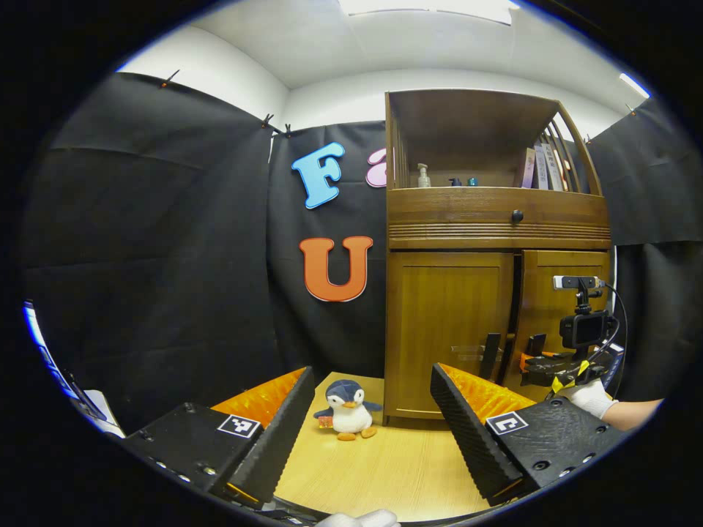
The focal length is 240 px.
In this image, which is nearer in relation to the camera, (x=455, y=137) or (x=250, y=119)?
(x=455, y=137)

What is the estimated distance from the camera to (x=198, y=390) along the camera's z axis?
1.937 ft

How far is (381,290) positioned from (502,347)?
1.803ft

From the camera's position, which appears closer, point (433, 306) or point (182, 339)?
point (433, 306)

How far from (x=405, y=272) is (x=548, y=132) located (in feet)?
2.568

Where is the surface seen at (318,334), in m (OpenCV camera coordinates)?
(-0.148, 0.349, 0.978)

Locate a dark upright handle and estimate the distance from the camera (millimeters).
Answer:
(491, 355), 400 millimeters

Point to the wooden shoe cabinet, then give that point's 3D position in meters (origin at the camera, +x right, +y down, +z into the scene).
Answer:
(496,227), at (0.289, -0.085, 0.402)

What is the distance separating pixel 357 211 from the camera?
0.933 meters

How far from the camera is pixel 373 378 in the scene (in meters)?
0.923

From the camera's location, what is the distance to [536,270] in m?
0.370

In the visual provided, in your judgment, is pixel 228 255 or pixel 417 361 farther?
pixel 228 255

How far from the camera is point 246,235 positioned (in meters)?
0.875

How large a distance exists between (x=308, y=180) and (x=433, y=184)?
1.776ft

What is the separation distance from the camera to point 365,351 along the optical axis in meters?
0.927

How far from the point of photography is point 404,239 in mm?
471

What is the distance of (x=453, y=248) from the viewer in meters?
0.440

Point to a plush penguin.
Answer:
(348, 410)

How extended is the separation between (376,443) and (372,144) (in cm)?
126.3

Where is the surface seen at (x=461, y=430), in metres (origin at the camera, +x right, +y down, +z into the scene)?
(0.050, 0.092, 0.076)

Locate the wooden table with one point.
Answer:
(378, 469)
